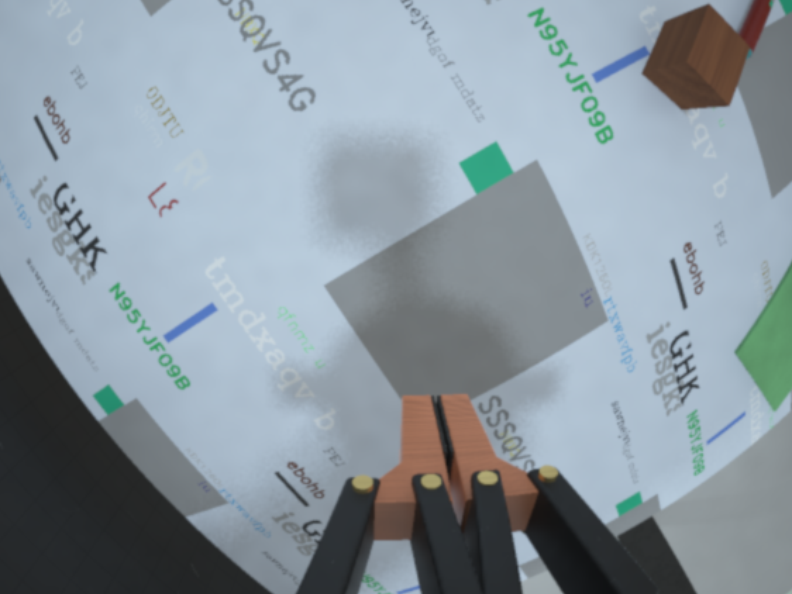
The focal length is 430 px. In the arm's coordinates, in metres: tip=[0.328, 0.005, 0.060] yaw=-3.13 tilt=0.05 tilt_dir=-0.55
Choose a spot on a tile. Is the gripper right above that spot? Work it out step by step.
Tile: at (778, 337)
Going straight down, the gripper lands at: (419, 329)
Offset right in the picture ≈ 0.240 m
Offset up in the picture ≈ -0.012 m
Picture right, in the arm's axes = (cos(yaw), sin(yaw)) = (cos(-3.13), sin(-3.13)) = (-1.000, -0.012)
Picture up, in the arm's axes = (-sin(yaw), cos(yaw)) = (0.012, -1.000)
Move = offset right × picture right + offset up × picture up = 0.240 × (-1.000, -0.012) + (-0.012) × (0.012, -1.000) = (-0.240, 0.009) m
Target = tip + move = (0.328, 0.005) + (-0.240, 0.009) = (0.088, 0.014) m
Length of the move = √((-0.240)² + 0.009²) = 0.240 m
Lined up (within 0.02 m)? 0.240 ≥ 0.02, so no
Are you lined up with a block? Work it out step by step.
Block: at (696, 59)
Going straight down, the gripper lands at: (419, 329)
Offset right in the picture ≈ 0.109 m
Offset up in the picture ≈ 0.125 m
Picture right, in the arm's axes = (cos(yaw), sin(yaw)) = (cos(-3.13), sin(-3.13)) = (-1.000, -0.012)
Picture up, in the arm's axes = (-sin(yaw), cos(yaw)) = (0.012, -1.000)
Move = offset right × picture right + offset up × picture up = 0.109 × (-1.000, -0.012) + 0.125 × (0.012, -1.000) = (-0.107, -0.126) m
Target = tip + move = (0.328, 0.005) + (-0.107, -0.126) = (0.221, -0.121) m
Length of the move = √((-0.107)² + (-0.126)²) = 0.165 m
Lined up (within 0.02 m)? 0.165 ≥ 0.02, so no
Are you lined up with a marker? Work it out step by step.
Marker: at (756, 13)
Going straight down, the gripper lands at: (419, 329)
Offset right in the picture ≈ 0.183 m
Offset up in the picture ≈ 0.173 m
Picture right, in the arm's axes = (cos(yaw), sin(yaw)) = (cos(-3.13), sin(-3.13)) = (-1.000, -0.012)
Picture up, in the arm's axes = (-sin(yaw), cos(yaw)) = (0.012, -1.000)
Move = offset right × picture right + offset up × picture up = 0.183 × (-1.000, -0.012) + 0.173 × (0.012, -1.000) = (-0.181, -0.175) m
Target = tip + move = (0.328, 0.005) + (-0.181, -0.175) = (0.147, -0.170) m
Length of the move = √((-0.181)² + (-0.175)²) = 0.252 m
Lined up (within 0.02 m)? 0.252 ≥ 0.02, so no
